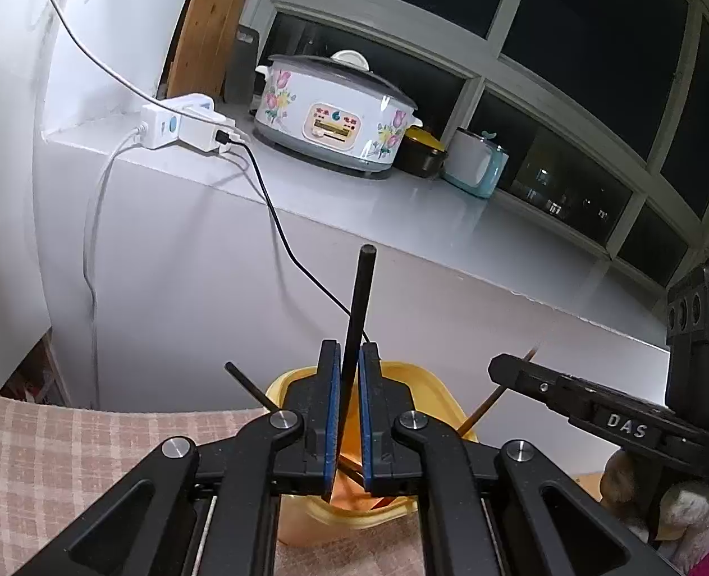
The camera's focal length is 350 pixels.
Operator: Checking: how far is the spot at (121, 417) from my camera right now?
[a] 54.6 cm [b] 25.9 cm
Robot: [b] 25.9 cm
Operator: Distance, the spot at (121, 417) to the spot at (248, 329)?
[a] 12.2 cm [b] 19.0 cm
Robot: [b] 19.0 cm
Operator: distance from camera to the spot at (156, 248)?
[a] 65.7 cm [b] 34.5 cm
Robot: [b] 34.5 cm
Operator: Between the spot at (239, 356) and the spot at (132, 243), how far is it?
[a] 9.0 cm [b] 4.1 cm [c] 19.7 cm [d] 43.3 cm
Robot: [c] 19.7 cm
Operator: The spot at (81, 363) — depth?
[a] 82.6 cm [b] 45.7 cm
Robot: [b] 45.7 cm
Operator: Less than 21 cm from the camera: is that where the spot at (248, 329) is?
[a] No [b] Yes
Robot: [a] No
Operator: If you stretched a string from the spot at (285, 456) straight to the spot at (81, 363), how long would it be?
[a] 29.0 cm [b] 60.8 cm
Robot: [b] 60.8 cm
